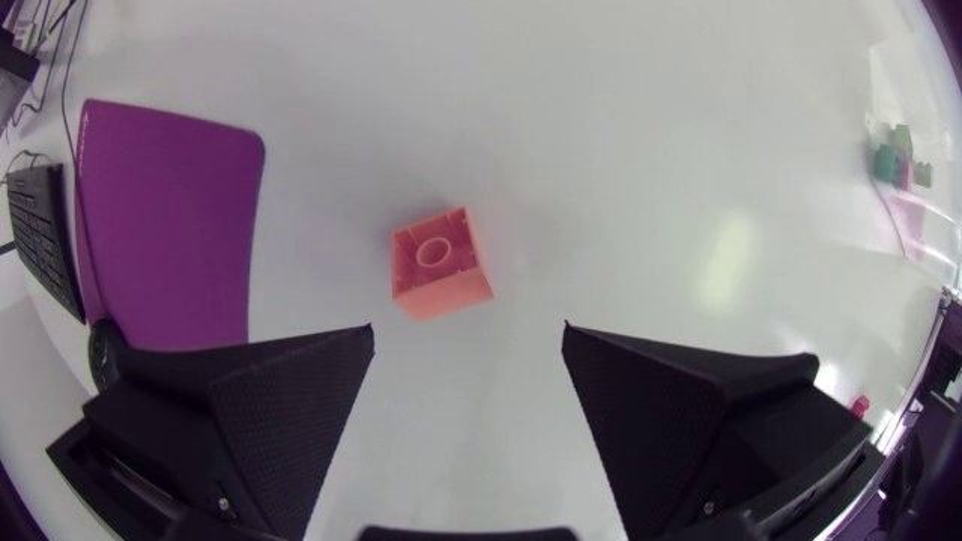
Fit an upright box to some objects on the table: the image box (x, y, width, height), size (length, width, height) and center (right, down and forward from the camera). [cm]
pink plastic block: [392, 207, 103, 113], [3.2, 3.2, 3.5], [-1.6, -0.3, 12.7] cm

